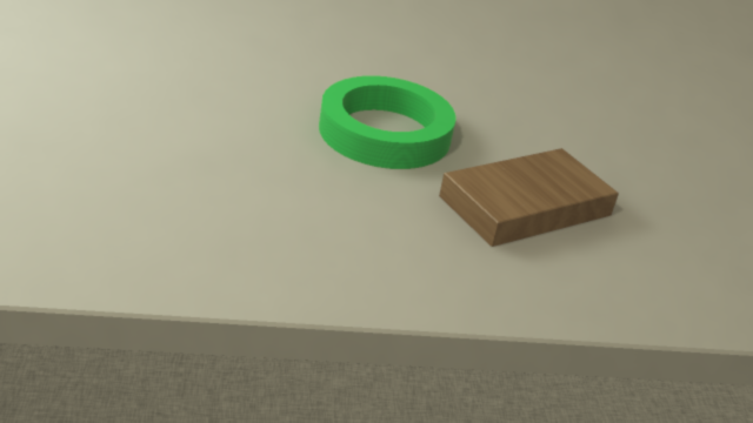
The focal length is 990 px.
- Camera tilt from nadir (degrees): 56°
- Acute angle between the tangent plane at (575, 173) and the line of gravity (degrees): 90°
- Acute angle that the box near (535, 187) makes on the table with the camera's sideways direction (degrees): 31°
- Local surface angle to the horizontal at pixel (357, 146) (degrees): 90°
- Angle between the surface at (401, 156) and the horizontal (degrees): 90°
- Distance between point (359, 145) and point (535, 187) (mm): 137 millimeters
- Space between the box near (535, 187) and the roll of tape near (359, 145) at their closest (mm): 40 millimeters
